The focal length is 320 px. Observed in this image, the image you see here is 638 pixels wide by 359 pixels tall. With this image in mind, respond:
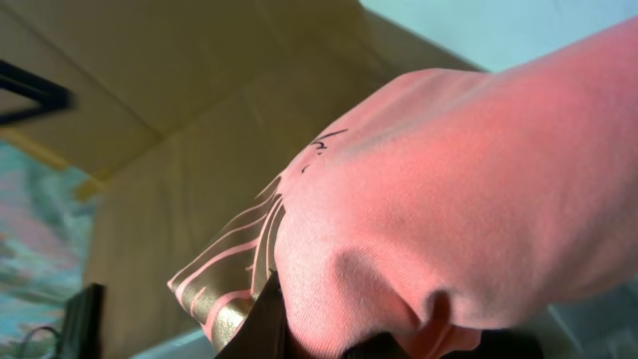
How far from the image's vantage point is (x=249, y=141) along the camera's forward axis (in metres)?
0.655

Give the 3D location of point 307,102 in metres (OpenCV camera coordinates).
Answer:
(-0.017, -0.151, 0.644)

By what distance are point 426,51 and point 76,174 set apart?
0.886 m

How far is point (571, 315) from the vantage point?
10.78 inches

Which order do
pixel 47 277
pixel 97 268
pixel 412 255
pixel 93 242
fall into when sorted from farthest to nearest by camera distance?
1. pixel 47 277
2. pixel 93 242
3. pixel 97 268
4. pixel 412 255

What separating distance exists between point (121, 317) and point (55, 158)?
0.498 m

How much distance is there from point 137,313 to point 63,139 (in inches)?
19.98

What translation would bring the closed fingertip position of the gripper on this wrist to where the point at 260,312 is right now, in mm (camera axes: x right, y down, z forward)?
(-11, -6, -27)

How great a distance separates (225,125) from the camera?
2.415 feet

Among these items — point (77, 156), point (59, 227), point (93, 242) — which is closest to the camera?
point (93, 242)

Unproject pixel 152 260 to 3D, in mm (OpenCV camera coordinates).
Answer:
(-293, 148, 575)

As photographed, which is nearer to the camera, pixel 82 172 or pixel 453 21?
pixel 453 21

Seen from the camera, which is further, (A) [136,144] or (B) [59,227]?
(B) [59,227]

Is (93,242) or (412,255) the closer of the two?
(412,255)

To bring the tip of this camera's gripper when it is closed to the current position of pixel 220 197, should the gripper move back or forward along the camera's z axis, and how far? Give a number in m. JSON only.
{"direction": "forward", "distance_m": 0.495}

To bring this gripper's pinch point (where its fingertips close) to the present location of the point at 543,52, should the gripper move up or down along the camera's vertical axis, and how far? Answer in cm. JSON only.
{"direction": "up", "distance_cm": 18.2}

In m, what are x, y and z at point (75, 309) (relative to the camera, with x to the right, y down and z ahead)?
(-0.415, 0.227, 0.552)

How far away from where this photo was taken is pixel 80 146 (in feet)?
2.583

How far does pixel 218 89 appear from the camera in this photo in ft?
2.641

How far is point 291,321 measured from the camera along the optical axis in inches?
2.78

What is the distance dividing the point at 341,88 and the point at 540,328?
481mm

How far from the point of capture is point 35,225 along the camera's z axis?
881mm

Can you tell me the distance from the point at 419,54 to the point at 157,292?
605 mm

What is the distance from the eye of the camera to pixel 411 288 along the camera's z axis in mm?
73

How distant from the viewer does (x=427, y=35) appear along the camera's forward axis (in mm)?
591

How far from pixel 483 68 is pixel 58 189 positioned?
1020 mm

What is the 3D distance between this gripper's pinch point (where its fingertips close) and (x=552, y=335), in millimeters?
287
